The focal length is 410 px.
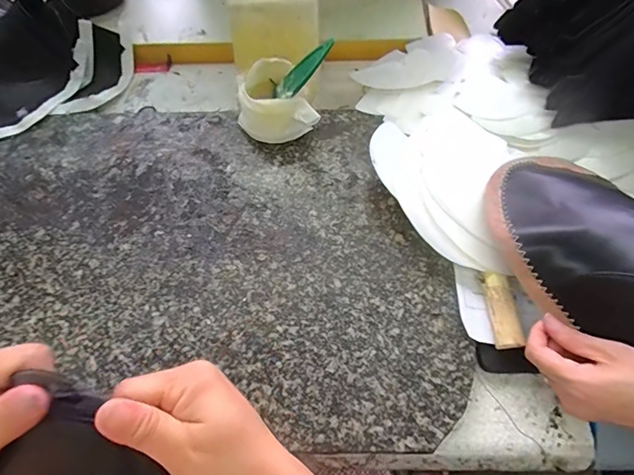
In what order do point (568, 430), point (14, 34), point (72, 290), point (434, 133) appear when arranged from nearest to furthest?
point (568, 430) → point (72, 290) → point (434, 133) → point (14, 34)

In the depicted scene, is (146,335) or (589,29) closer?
(146,335)

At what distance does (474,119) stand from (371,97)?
131mm

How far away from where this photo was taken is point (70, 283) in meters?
0.412

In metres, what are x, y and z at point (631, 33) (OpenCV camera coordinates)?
(0.337, -0.219, 0.442)

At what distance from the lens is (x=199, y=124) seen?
1.682 feet

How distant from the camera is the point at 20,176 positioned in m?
0.486

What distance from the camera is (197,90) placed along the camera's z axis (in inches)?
22.59

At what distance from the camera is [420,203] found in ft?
1.375

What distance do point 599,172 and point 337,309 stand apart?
0.341 meters

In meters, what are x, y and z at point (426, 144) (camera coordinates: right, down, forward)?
(0.118, -0.100, 0.444)

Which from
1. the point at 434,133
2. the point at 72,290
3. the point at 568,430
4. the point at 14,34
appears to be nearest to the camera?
the point at 568,430

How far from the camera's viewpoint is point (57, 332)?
1.270 feet

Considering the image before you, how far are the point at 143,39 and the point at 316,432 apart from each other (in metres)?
0.580

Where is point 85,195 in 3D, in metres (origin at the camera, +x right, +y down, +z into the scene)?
(-0.262, -0.047, 0.466)

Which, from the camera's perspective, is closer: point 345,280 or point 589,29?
point 345,280

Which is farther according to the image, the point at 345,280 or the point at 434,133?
the point at 434,133

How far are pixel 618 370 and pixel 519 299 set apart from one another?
0.107 meters

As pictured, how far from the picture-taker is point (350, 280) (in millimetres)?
402

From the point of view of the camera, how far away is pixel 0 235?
44.3 centimetres

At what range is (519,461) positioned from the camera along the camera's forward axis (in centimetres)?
34.8

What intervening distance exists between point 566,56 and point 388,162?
26.1cm

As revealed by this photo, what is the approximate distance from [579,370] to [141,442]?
0.303m
